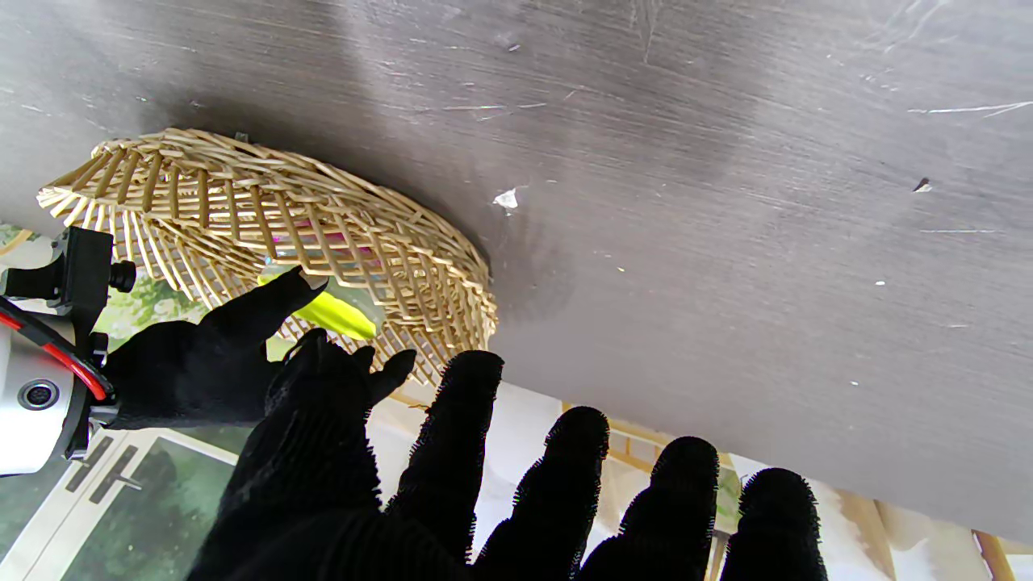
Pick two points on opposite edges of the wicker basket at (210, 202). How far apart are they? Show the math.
Real size ≈ 25.2 cm
Edges: (75, 169), (495, 314)
Apparent size = √((495 - 75)² + (314 - 169)²) = 444 px
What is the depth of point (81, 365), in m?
0.199
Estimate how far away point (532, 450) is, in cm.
56.9
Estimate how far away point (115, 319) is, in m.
0.681
